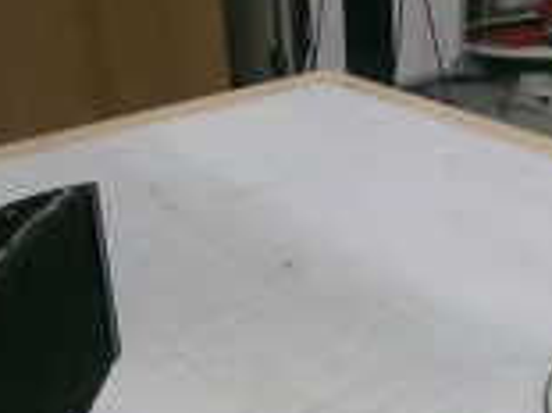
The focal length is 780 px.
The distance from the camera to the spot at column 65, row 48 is 221.5 centimeters.
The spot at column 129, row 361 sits 39.5 centimeters from the camera.
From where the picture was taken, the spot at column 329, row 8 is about 198.2 centimeters away.
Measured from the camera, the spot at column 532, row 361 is 35.7 centimeters away.
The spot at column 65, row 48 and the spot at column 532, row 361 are 204.5 centimeters apart.
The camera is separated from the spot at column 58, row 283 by 9.0 centimeters.
